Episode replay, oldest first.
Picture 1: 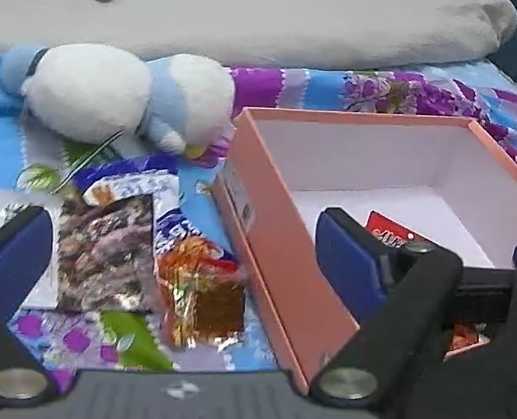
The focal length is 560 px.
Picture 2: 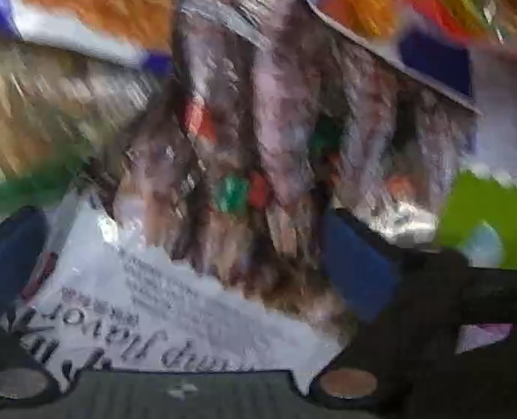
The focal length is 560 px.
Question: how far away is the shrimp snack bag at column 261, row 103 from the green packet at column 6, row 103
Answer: 77mm

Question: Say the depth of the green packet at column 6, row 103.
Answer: 156mm

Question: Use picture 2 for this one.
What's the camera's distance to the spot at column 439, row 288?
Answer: 94mm

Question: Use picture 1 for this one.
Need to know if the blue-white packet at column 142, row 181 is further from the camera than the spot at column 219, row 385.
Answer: Yes

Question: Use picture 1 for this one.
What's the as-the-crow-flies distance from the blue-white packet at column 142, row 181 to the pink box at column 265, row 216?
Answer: 136mm

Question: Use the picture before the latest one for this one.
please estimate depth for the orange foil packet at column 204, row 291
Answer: 510mm

